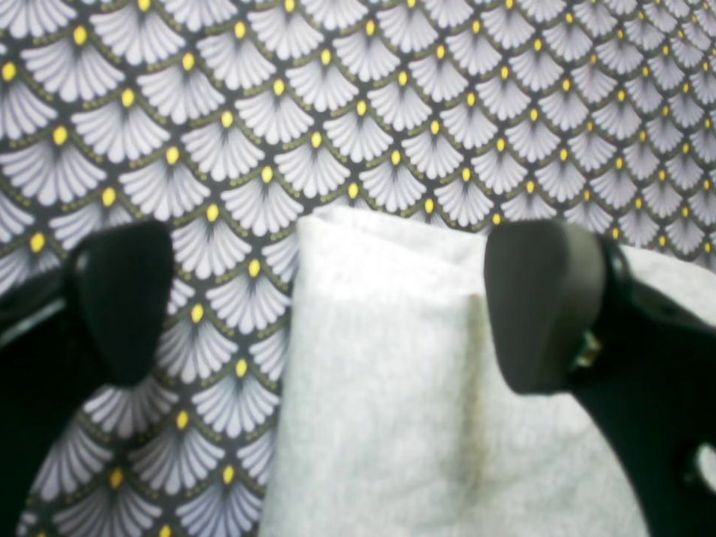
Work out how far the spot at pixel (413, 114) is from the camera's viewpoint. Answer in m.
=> 0.192 m
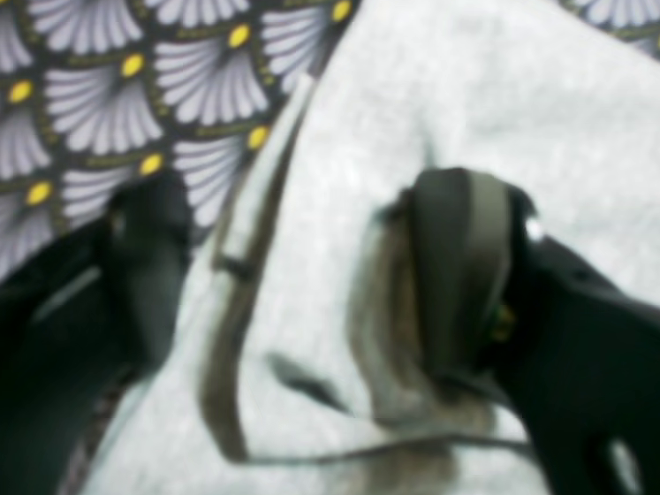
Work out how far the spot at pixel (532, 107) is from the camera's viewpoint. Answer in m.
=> 0.120 m
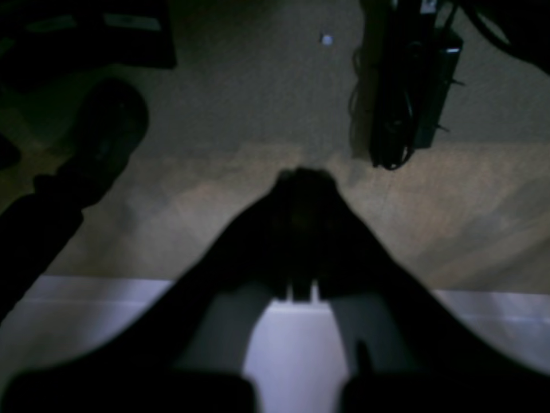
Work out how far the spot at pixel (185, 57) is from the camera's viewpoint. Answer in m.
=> 0.577 m
